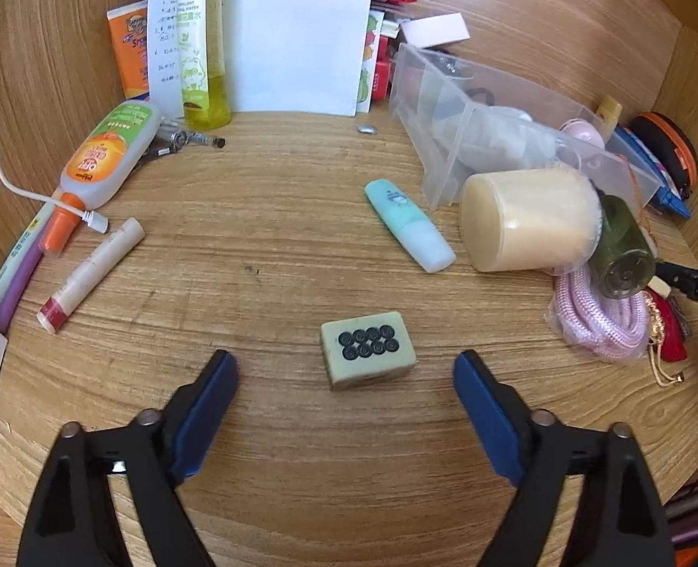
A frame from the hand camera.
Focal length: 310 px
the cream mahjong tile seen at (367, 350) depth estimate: 11.6 cm.
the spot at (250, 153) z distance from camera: 21.4 cm.
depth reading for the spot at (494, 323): 14.9 cm.
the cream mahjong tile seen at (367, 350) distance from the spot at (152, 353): 9.6 cm.
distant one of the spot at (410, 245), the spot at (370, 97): The spot at (370, 97).
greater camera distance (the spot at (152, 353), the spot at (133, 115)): The spot at (133, 115).
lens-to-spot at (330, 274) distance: 15.6 cm.
